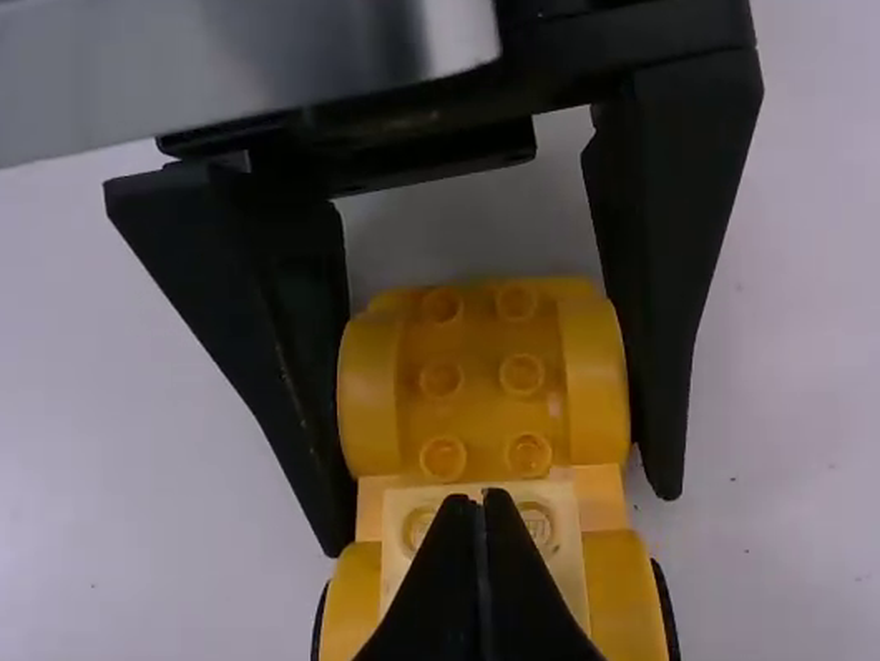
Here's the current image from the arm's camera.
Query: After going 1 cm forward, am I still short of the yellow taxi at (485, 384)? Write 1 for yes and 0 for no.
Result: 1
